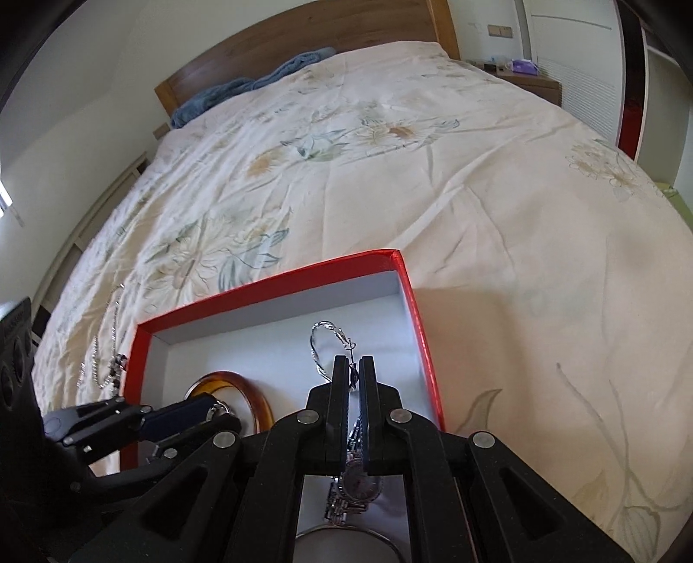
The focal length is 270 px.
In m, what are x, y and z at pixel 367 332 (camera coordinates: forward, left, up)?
(0.147, -0.008, -0.020)

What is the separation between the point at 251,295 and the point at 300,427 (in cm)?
9.3

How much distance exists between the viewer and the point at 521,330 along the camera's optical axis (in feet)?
0.384

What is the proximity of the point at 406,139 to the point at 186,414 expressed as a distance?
32.7cm

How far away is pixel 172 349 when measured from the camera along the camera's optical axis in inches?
7.24

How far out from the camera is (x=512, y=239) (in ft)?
0.473

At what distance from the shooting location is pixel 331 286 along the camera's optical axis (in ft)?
0.473

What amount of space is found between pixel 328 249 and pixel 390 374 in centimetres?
9.7

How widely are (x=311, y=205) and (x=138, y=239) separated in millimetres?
364

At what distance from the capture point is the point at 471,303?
0.135 m

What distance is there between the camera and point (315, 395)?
0.093 m

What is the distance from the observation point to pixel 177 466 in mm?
50

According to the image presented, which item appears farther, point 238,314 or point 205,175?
point 205,175

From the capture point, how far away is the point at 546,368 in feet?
0.334

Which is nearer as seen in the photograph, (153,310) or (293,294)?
(293,294)

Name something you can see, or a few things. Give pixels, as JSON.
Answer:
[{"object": "hoop earring", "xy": [321, 346]}]

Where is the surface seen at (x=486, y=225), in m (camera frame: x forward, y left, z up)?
(0.156, -0.087, 0.046)

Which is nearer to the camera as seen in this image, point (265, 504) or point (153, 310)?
point (265, 504)
